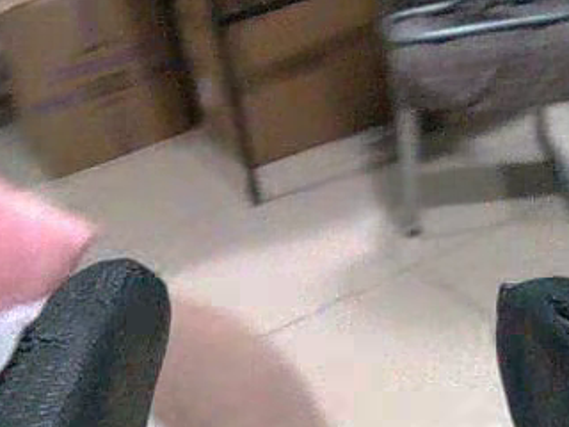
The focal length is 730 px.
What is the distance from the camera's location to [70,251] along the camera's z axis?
0.806 m

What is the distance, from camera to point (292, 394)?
0.744 metres

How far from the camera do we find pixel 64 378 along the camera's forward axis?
7.0 centimetres

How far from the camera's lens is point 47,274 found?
2.555 feet
